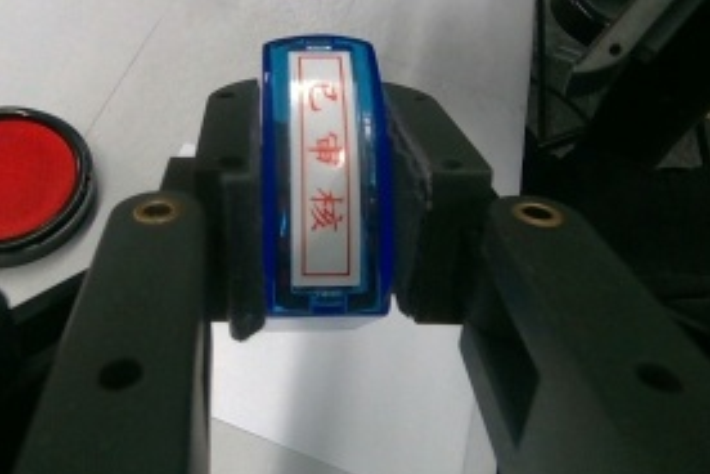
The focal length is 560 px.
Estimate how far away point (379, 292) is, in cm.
10.0
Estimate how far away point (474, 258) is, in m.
0.084
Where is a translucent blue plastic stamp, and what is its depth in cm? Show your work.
Location: (325, 119)
Endpoints: (324, 36), (328, 315)
Apparent span = sqrt((328 - 324)^2 + (315 - 36)^2) = 279 px
True span: about 5.3 cm
Distance from the camera = focal length * true span / apparent span = 560 * 5.3 / 279 = 10.6 cm
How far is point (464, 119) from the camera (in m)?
0.285
